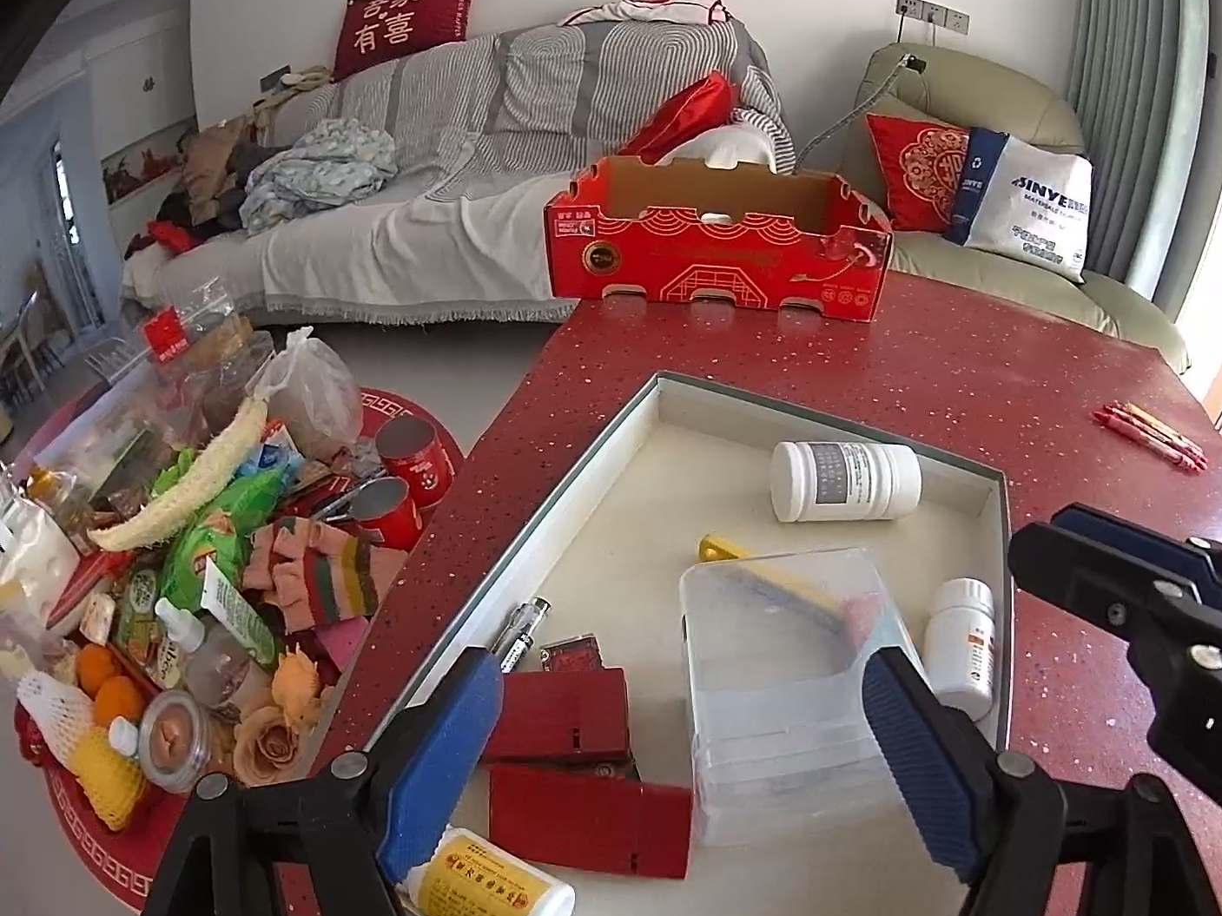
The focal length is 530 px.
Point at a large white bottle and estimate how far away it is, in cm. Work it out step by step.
Location: (848, 482)
Opposite edges: (845, 441), (845, 522)
Span in pixels = 522 - 441 = 81 px
Physical span ~ 3.9 cm
Depth = focal length * physical span / span in pixels = 530 * 3.9 / 81 = 25.5 cm
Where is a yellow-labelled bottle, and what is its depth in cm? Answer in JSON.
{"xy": [492, 899], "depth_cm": 11.7}
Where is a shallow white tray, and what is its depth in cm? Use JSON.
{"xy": [565, 495], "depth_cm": 24.1}
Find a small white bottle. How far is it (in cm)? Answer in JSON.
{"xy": [961, 642], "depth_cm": 18.6}
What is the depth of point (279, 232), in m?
1.120
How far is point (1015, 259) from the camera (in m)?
0.907
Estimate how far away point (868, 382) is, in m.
0.369
